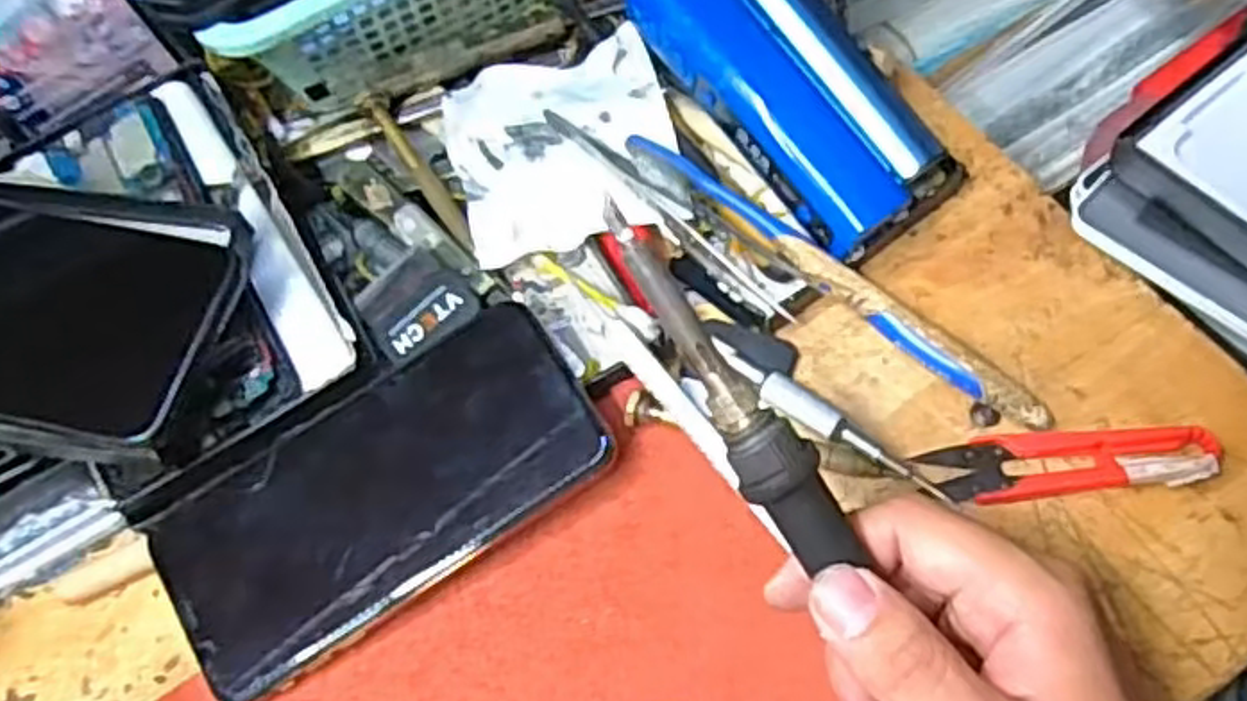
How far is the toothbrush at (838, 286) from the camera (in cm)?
38.8
